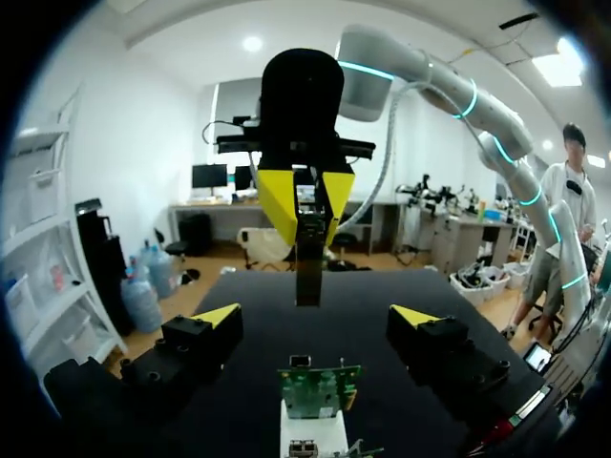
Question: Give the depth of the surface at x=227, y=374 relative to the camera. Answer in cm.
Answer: 24 cm

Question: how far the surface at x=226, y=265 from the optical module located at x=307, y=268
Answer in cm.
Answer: 237 cm

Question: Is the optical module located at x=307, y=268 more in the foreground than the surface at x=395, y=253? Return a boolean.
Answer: true

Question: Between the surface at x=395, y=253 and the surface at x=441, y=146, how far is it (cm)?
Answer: 182 cm

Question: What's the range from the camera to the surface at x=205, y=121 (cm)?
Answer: 241 cm

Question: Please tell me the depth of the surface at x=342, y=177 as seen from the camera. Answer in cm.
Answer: 15 cm

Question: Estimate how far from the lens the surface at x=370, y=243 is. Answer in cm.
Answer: 253 cm

